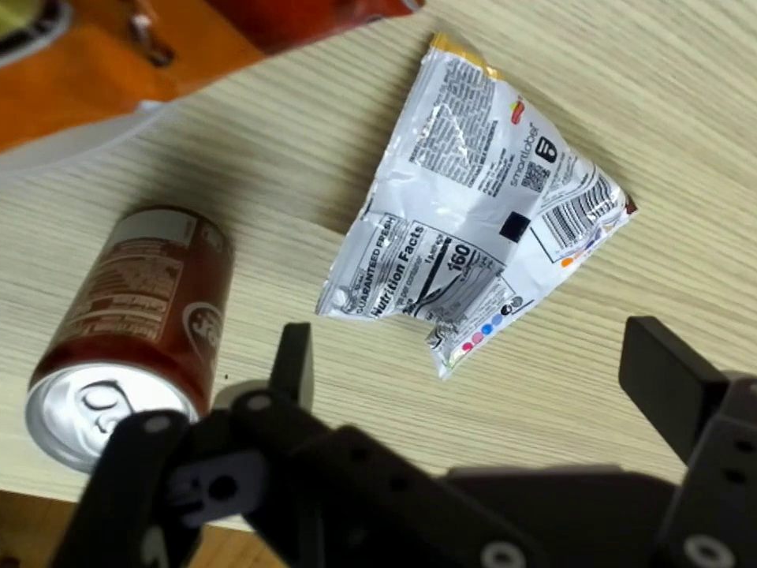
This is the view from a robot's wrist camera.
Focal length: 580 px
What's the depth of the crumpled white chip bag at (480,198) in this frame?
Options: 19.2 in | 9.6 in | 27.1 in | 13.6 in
9.6 in
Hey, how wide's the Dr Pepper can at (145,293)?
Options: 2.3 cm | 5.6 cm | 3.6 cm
5.6 cm
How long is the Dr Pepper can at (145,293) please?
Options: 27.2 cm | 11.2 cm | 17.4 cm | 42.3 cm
11.2 cm
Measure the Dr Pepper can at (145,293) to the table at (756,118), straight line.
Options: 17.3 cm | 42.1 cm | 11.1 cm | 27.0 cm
27.0 cm
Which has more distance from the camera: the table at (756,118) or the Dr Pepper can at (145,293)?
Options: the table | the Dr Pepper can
the table
